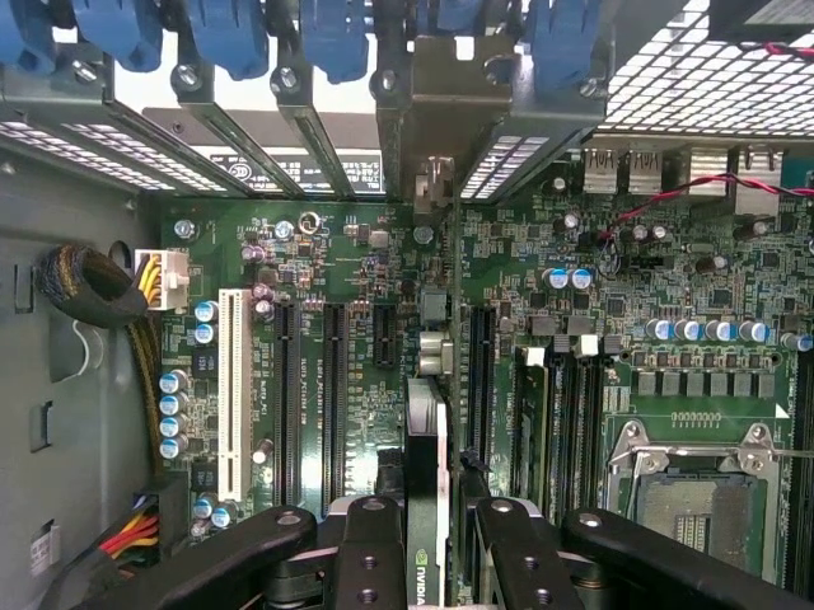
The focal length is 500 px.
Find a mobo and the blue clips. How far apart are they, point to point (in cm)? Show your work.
Mobo: pixel (356, 370), depth ~ 21.3 cm
Blue clips: pixel (229, 31), depth ~ 8.7 cm
Difference in the image plane ~ 7.5 cm
Depth difference = 21.3 - 8.7 = 12.6 cm
Total distance = sqrt(difference in the image plane**2 + depth difference**2) = sqrt(7.5**2 + 12.6**2) = 14.7 cm
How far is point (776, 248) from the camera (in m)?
0.214
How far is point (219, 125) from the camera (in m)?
0.117
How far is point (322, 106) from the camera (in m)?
0.107
